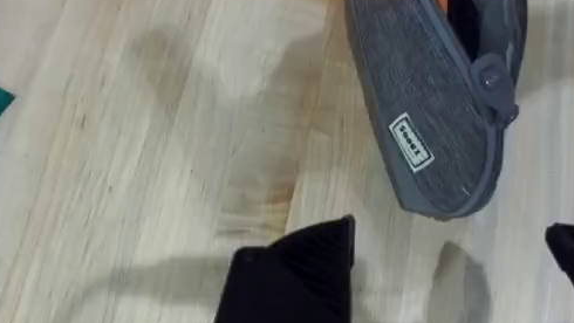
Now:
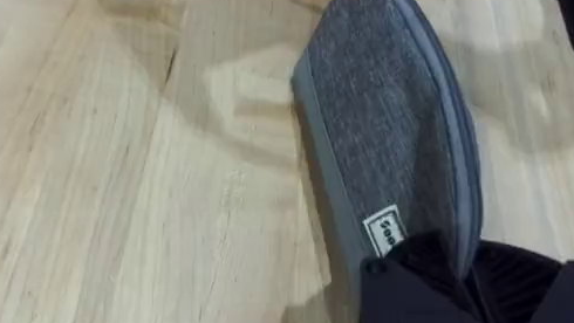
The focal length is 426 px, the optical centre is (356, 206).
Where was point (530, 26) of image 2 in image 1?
out of view
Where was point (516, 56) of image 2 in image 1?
out of view
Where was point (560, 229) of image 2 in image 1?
[569, 133]
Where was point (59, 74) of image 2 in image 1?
out of view
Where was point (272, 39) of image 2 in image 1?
out of view
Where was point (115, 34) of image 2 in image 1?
out of view
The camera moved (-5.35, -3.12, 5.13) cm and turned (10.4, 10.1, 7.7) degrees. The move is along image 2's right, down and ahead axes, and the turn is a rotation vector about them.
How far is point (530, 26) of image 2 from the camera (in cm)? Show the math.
Same point in image 1: out of view, so can't triangulate
Depth by eye ≈ 42.4 cm
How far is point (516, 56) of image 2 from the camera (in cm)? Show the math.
Same point in image 1: out of view, so can't triangulate
Depth by eye ≈ 40.0 cm
